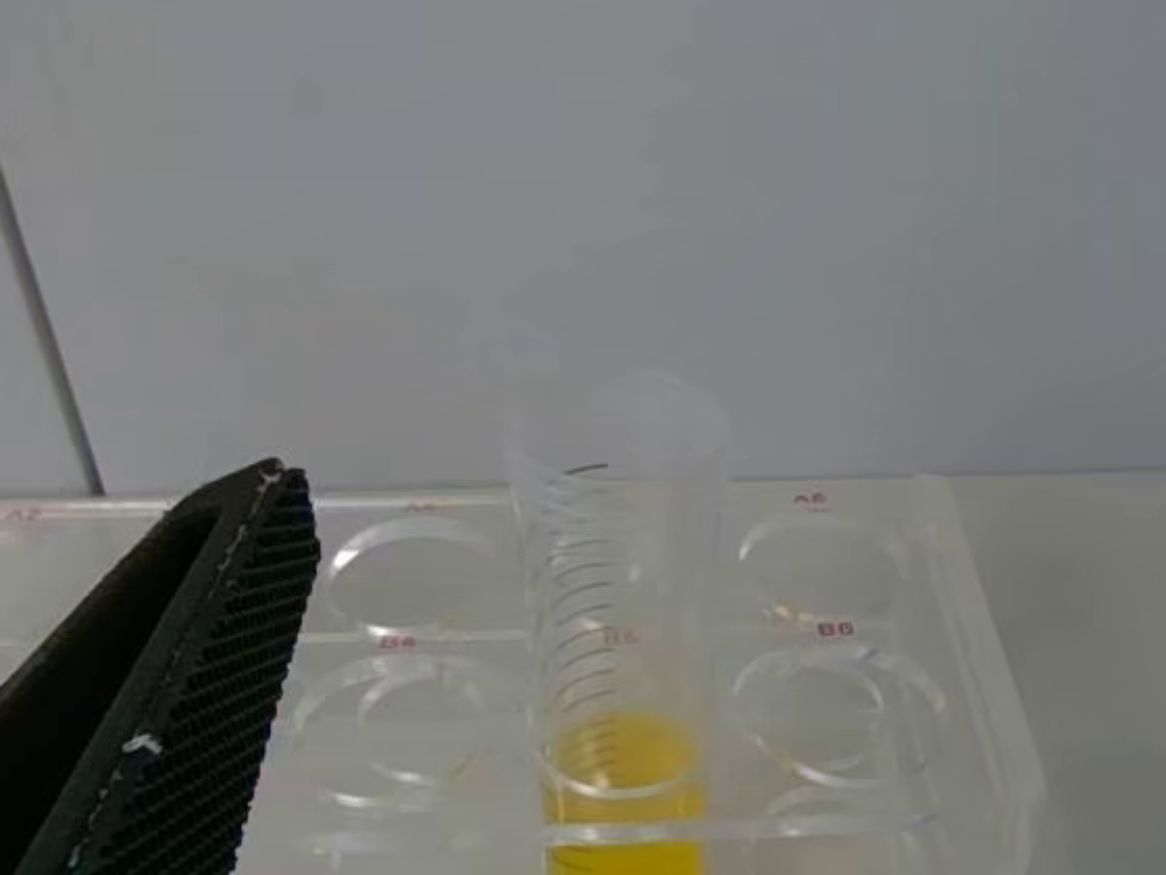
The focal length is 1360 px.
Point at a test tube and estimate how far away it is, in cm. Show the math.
Location: (602, 584)
Edge pixels: (538, 661), (711, 661)
Span in pixels = 711 - 538 = 173 px
Real span: about 3.0 cm
Depth = focal length * real span / span in pixels = 1360 * 3.0 / 173 = 23.6 cm
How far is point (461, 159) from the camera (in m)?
0.32
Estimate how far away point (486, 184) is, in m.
0.32
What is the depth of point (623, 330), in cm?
34.9
